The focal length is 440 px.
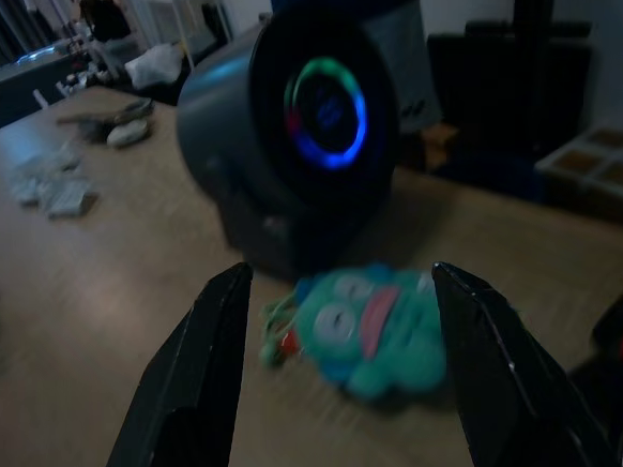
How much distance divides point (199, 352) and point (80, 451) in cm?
24.2

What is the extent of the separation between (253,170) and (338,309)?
0.304 feet

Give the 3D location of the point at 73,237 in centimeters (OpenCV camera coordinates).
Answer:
(-24.6, 0.4, 45.4)

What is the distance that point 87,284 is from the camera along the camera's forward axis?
0.384 m

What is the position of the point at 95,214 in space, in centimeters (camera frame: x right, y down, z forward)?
(-23.4, -2.0, 47.7)

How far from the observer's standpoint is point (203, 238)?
0.391m

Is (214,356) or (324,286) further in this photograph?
(324,286)

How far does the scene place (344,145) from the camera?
11.37 inches

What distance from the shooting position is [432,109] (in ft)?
2.956

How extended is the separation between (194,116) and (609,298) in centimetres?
26.7

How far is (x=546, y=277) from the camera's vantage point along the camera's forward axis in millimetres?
267

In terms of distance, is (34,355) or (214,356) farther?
(34,355)

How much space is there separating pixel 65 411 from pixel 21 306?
0.478 ft

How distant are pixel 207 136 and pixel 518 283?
0.211 meters

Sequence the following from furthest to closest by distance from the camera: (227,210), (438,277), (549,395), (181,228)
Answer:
(181,228) > (227,210) > (438,277) > (549,395)

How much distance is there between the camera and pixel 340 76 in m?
0.290

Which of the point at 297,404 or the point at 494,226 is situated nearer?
the point at 297,404

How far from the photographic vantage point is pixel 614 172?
899 mm

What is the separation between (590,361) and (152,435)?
0.740 ft

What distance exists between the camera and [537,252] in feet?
0.931

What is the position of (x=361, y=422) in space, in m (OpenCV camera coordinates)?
(0.026, 0.097, 0.228)

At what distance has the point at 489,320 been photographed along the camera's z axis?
3.21 inches

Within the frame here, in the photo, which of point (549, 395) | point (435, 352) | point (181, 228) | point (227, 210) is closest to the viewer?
point (549, 395)
